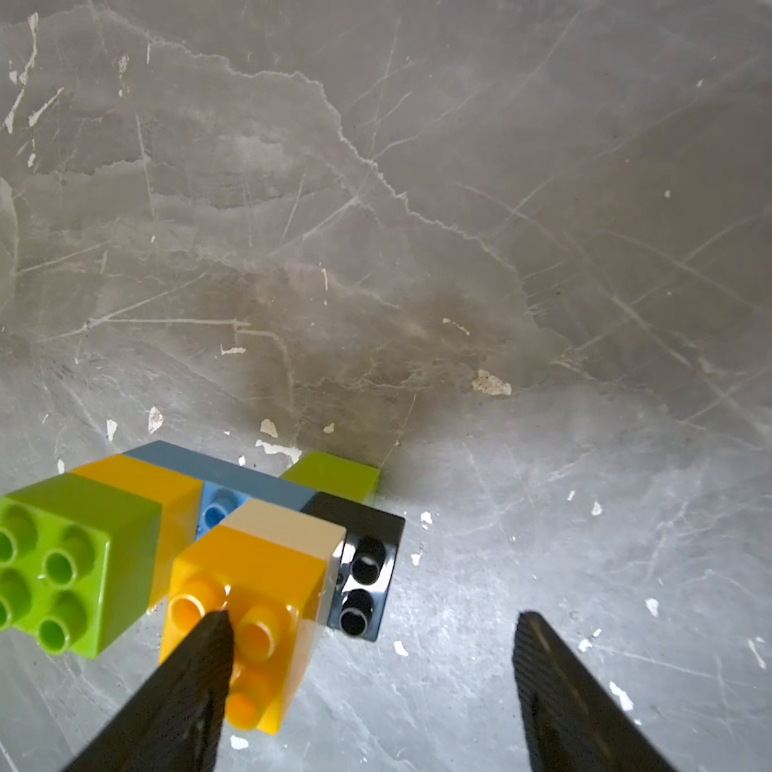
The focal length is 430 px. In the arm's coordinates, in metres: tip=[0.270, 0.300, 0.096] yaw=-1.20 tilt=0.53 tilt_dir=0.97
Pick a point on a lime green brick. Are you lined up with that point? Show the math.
Lime green brick: at (55, 567)
Spot straight below the gripper: (439, 511)
Gap right in the image ≈ -0.077 m
Gap up in the image ≈ 0.009 m (measured parallel to the ground, though from here the point appears below the landing spot)
Image right, in the arm's axes = (cos(yaw), sin(yaw)) = (cos(-1.20), sin(-1.20)) = (0.362, -0.932)
Image up, in the arm's axes = (-sin(yaw), cos(yaw)) = (0.932, 0.362)
Move = gap right × image right + gap up × image up = -0.077 × (0.362, -0.932) + 0.009 × (0.932, 0.362) = (-0.019, 0.075) m
Goal = tip + move = (0.270, 0.300) + (-0.019, 0.075) = (0.251, 0.375) m
Length of the move = √((-0.019)² + 0.075²) = 0.077 m
Lined up (within 0.02 m)? 0.077 ≥ 0.02, so no
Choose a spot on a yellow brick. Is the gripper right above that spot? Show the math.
Yellow brick: at (264, 575)
Spot straight below the gripper: (439, 511)
Gap right in the image ≈ -0.024 m
Gap up in the image ≈ 0.011 m (measured parallel to the ground, though from here the point appears below the landing spot)
Image right, in the arm's axes = (cos(yaw), sin(yaw)) = (cos(-1.20), sin(-1.20)) = (0.362, -0.932)
Image up, in the arm's axes = (-sin(yaw), cos(yaw)) = (0.932, 0.362)
Move = gap right × image right + gap up × image up = -0.024 × (0.362, -0.932) + 0.011 × (0.932, 0.362) = (0.002, 0.026) m
Goal = tip + move = (0.270, 0.300) + (0.002, 0.026) = (0.272, 0.326) m
Length of the move = √(0.002² + 0.026²) = 0.026 m
Lined up (within 0.02 m)? 0.026 ≥ 0.02, so no
